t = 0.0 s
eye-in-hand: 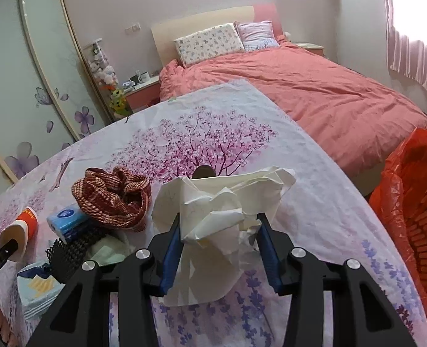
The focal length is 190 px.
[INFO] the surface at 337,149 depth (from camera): 50.4cm
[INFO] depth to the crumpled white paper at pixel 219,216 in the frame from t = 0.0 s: 9.7cm
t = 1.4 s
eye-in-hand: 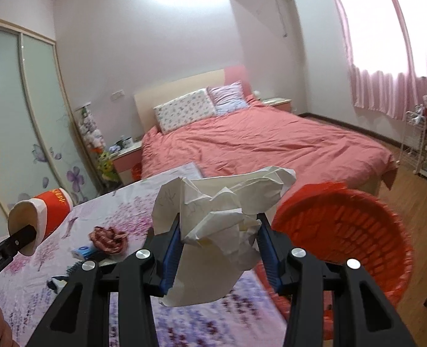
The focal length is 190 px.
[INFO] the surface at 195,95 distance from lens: 209.5cm
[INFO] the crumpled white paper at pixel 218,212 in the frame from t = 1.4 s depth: 9.5cm
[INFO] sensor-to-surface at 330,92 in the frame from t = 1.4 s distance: 222.4cm
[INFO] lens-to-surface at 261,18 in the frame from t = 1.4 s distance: 203.3cm
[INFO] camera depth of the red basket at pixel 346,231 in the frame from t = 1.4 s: 33.4cm
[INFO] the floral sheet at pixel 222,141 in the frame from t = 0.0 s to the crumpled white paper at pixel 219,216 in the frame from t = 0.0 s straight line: 15.0cm
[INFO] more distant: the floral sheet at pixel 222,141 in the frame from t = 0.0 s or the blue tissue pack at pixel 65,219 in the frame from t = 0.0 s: the floral sheet
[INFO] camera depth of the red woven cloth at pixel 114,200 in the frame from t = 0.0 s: 13.6cm
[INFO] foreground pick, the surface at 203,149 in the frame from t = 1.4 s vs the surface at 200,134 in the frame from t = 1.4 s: the surface at 203,149 in the frame from t = 1.4 s
